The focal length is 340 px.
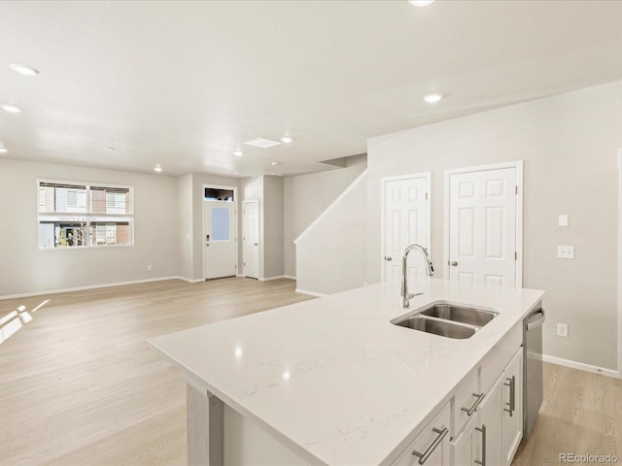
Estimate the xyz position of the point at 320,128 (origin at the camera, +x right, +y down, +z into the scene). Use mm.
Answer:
(118, -1332, 4312)

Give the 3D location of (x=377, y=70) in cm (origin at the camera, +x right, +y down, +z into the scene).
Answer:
(53, -129, 267)

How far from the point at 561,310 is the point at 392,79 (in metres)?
2.66

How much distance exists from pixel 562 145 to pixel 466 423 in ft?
10.0

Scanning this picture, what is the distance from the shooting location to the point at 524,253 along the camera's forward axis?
3406 mm

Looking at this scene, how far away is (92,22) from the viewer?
2.01 metres

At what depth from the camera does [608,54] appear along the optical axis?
245 centimetres

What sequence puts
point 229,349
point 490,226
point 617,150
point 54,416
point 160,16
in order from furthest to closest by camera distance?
point 490,226, point 617,150, point 54,416, point 160,16, point 229,349

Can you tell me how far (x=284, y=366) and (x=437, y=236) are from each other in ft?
10.9

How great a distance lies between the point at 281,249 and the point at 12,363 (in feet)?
18.8

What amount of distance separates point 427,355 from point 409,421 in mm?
452

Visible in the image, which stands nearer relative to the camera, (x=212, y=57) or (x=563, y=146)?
(x=212, y=57)

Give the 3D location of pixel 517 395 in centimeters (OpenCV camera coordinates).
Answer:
(114, 90, 186)

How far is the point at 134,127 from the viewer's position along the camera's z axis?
164 inches

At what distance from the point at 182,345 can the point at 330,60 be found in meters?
2.18

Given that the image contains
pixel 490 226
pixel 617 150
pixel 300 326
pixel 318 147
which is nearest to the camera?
pixel 300 326

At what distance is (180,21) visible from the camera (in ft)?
6.60

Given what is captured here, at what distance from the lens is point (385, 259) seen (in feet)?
15.0

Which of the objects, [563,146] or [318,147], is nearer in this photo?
[563,146]

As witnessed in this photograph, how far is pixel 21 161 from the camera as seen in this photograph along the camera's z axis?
6.20 meters

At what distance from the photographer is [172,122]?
398 cm

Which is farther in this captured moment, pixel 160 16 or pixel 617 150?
pixel 617 150

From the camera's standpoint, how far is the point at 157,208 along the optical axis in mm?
8016
